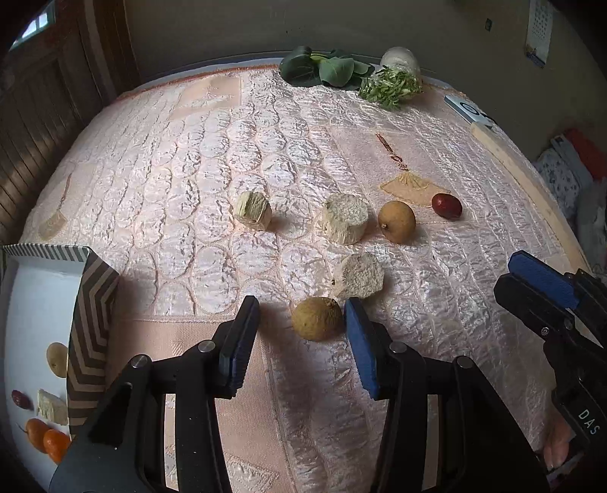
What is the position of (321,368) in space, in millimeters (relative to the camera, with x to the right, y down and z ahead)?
(11, 64, 112)

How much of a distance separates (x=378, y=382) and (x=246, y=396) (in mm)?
73

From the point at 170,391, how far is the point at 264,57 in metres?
0.66

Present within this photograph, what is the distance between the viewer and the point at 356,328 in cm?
9.7

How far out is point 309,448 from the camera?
0.09 metres

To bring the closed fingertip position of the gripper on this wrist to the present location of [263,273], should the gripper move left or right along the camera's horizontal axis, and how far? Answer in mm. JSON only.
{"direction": "left", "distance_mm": 22}

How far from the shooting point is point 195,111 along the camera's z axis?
240 millimetres

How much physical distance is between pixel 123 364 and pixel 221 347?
9.0 cm

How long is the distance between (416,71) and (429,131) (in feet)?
0.36

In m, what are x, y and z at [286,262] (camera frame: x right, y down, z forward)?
(-0.008, 0.009, 0.143)

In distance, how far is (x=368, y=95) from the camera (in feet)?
0.85

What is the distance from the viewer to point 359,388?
0.351ft

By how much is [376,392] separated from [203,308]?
0.337ft

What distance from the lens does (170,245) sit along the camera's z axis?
0.472 ft

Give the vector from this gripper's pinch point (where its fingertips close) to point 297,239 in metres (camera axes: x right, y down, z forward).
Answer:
(-0.002, -0.041, 0.022)

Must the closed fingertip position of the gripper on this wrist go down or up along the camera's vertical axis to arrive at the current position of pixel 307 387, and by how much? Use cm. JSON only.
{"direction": "down", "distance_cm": 3.8}

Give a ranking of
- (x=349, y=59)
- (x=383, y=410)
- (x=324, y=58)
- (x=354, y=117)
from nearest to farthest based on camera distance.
(x=383, y=410) → (x=354, y=117) → (x=349, y=59) → (x=324, y=58)

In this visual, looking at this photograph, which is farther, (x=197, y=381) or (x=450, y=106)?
(x=450, y=106)

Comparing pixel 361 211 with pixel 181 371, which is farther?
pixel 361 211

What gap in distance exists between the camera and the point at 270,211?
0.15 meters

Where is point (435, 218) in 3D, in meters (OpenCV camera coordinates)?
(0.111, -0.024, 0.168)

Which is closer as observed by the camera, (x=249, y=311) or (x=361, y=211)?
(x=249, y=311)

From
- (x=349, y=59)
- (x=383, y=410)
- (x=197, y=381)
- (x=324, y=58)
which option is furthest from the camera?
(x=324, y=58)

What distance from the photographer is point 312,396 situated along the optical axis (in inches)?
4.11

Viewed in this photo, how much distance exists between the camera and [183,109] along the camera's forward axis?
245 millimetres

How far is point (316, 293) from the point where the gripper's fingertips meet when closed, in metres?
0.01

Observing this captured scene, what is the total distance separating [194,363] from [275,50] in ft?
2.16
